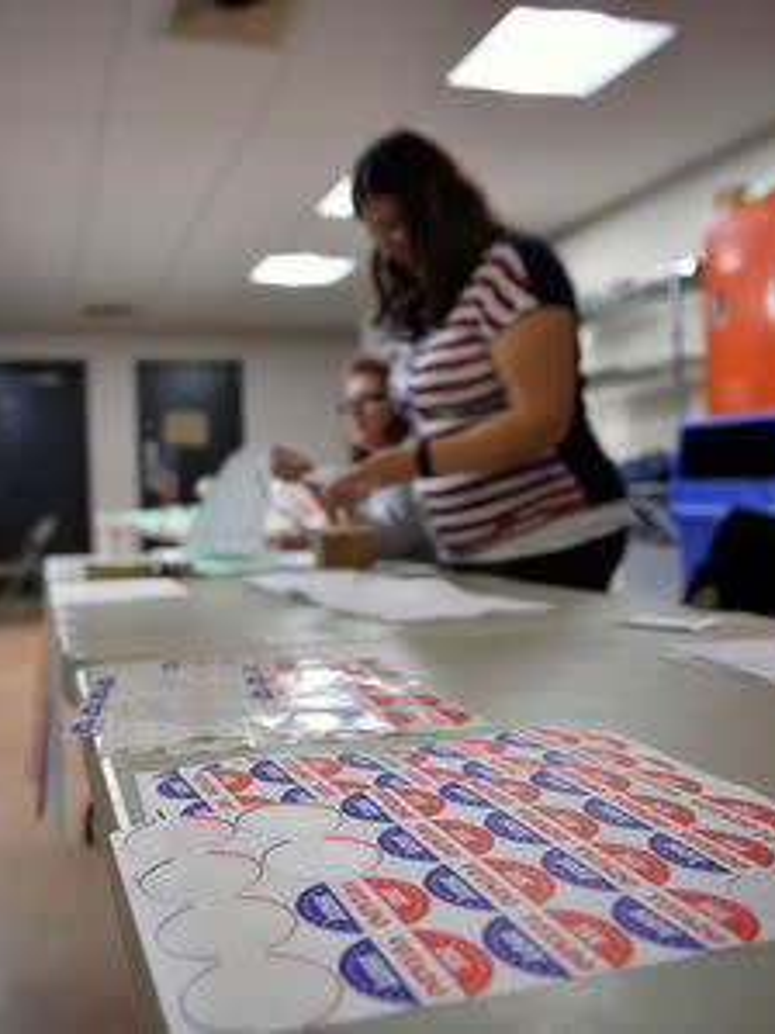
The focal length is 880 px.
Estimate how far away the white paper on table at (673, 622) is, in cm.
87.0
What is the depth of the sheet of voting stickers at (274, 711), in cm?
58.5
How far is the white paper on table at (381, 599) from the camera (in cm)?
110.4
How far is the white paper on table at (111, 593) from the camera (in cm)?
133.5
